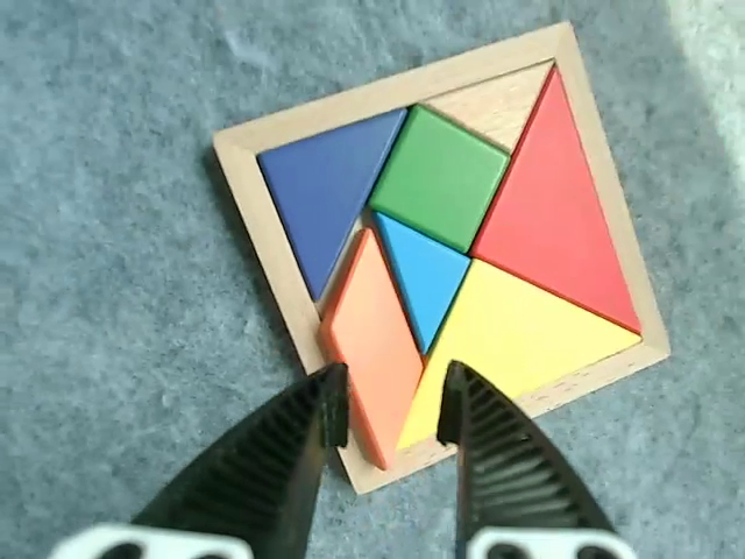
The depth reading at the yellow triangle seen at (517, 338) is 174 mm.
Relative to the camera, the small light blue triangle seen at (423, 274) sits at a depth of 166 mm.
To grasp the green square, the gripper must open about 35 mm.
